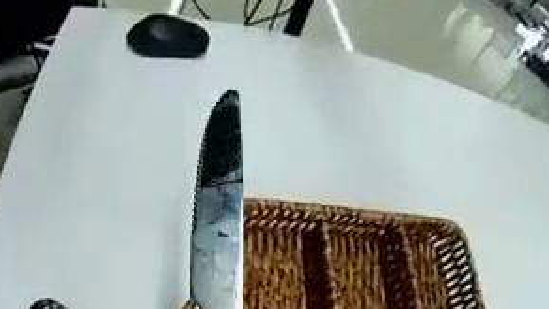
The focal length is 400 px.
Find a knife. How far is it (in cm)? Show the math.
Location: (217, 255)
Opposite edges: (190, 289), (241, 289)
Span in pixels = 241 - 190 = 51 px
True span ~ 1.5 cm
Depth = focal length * true span / span in pixels = 400 * 1.5 / 51 = 11.8 cm
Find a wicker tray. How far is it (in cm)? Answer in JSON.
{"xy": [361, 302], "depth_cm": 34.6}
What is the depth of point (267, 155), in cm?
41.8
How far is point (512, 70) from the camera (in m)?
2.731
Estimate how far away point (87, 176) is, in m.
0.358
